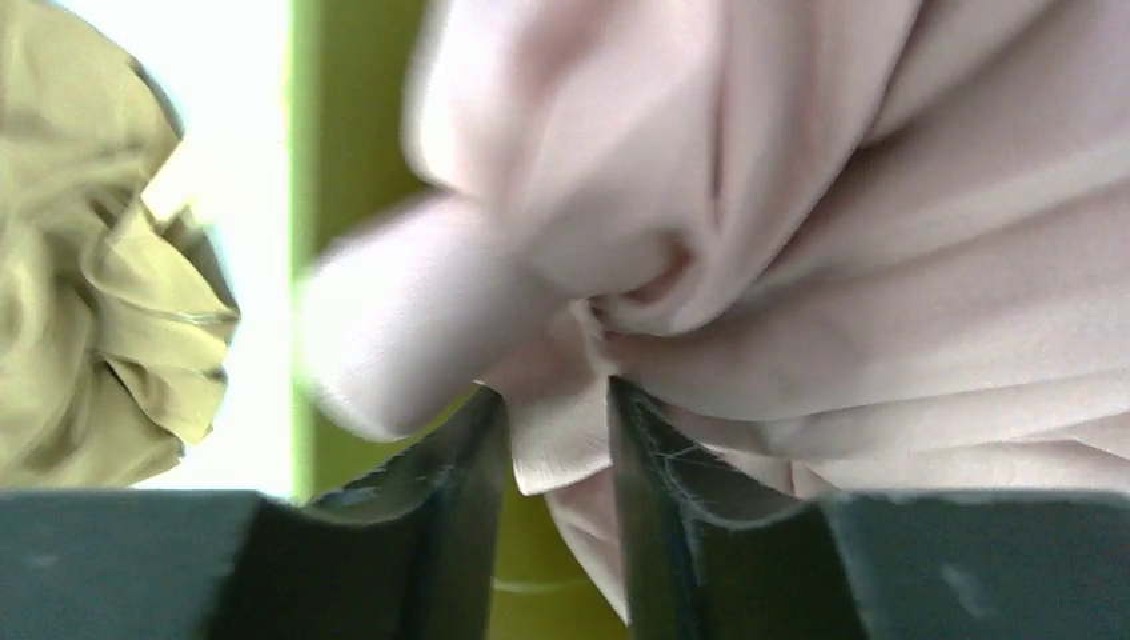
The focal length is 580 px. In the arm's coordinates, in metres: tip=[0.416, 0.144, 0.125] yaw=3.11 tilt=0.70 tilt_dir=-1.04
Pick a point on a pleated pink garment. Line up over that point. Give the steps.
Pleated pink garment: pixel (774, 210)
Where the gripper would land: (555, 386)
Gap right in the picture: about 0.050 m
Gap up in the picture: about 0.051 m
Picture right, in the arm's axes = (cos(yaw), sin(yaw)) = (cos(3.11), sin(3.11)) = (-1.000, 0.032)
Picture up, in the arm's axes = (-sin(yaw), cos(yaw)) = (-0.032, -1.000)
Move = gap right * picture right + gap up * picture up = 0.050 * (-1.000, 0.032) + 0.051 * (-0.032, -1.000) = (-0.052, -0.049) m
Goal = tip + move = (0.416, 0.144) + (-0.052, -0.049) = (0.364, 0.095) m
Distance to move = sqrt((-0.052)^2 + (-0.049)^2) = 0.071 m
Already lined up (within 0.02 m)? 0.071 >= 0.02, so no
